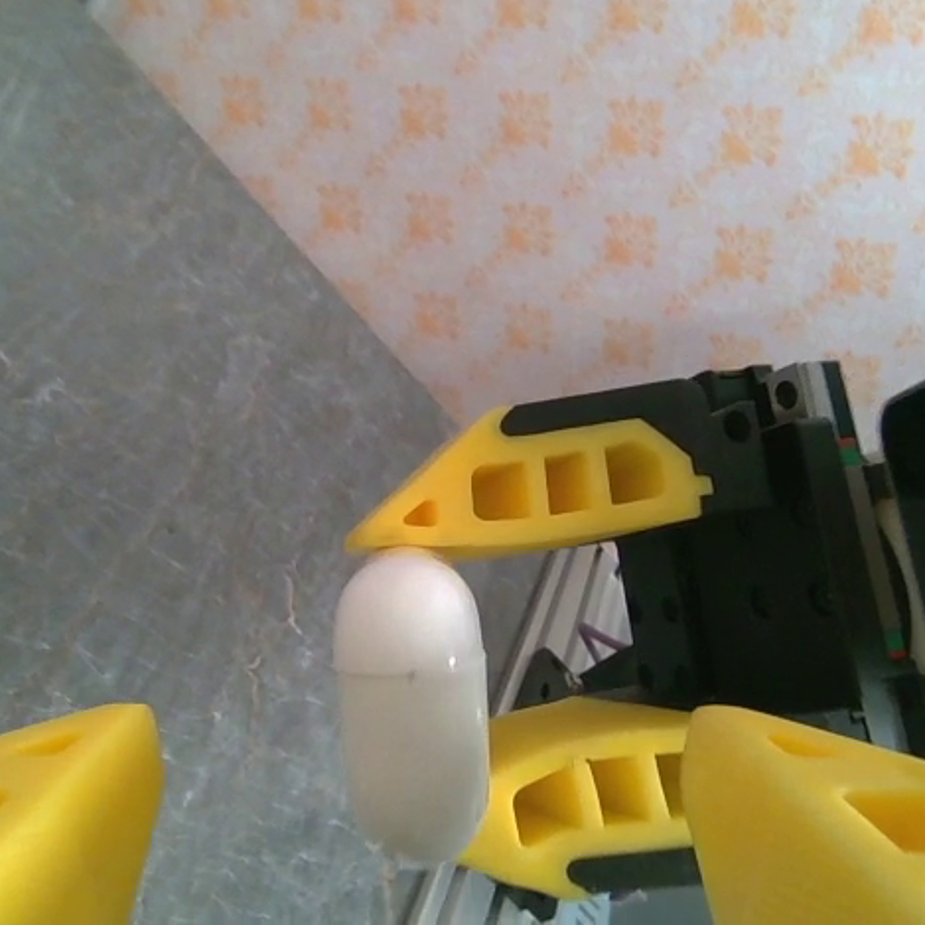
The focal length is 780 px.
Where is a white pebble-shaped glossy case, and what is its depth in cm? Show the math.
Pixel: (411, 709)
Edge pixels: (400, 550), (428, 864)
Size in the image = sqrt((428 - 400)^2 + (864 - 550)^2) = 315 px
True size ≈ 4.3 cm
Depth = focal length * true size / size in the image = 780 * 4.3 / 315 = 10.6 cm
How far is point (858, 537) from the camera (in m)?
0.140
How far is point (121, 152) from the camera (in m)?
0.622
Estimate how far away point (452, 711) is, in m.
0.104
